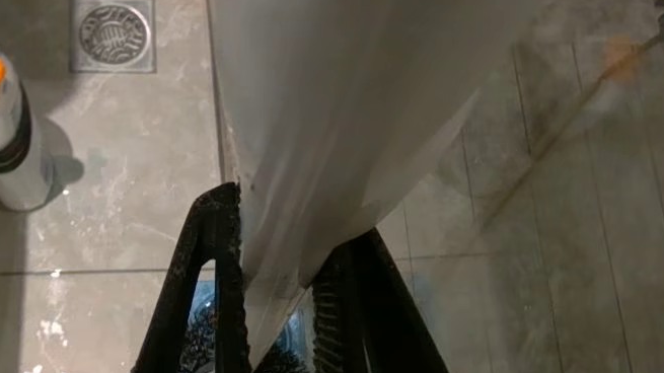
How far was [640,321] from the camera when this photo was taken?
83.3cm

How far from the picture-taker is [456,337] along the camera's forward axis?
75.2 centimetres

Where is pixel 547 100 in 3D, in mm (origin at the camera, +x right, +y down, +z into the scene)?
(263, -104, 895)

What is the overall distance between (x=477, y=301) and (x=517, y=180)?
163mm

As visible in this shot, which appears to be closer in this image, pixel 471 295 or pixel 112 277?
pixel 112 277

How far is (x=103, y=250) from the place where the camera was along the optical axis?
680 millimetres

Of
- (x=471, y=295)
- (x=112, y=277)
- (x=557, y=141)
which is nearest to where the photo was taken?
(x=112, y=277)

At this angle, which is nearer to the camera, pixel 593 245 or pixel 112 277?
pixel 112 277

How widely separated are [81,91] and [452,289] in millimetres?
484

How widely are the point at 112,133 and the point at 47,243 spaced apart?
149 mm

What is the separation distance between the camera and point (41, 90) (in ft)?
2.36

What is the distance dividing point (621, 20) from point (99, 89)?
0.70m

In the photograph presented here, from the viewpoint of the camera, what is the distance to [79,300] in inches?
25.76

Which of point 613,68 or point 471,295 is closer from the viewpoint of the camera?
point 471,295

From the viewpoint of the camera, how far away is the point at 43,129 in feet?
2.31

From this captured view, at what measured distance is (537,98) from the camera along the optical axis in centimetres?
89.0

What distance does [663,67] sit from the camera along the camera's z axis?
38.40 inches

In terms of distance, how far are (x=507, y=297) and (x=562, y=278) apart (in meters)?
0.08

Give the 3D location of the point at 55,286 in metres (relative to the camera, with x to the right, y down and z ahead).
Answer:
(-0.294, 0.106, 0.651)

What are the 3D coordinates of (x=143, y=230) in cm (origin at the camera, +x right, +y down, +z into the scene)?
(-21.0, 4.9, 70.2)

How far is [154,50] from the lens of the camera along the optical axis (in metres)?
0.78

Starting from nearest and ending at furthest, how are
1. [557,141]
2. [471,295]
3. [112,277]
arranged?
[112,277] → [471,295] → [557,141]

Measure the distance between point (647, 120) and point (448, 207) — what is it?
316mm
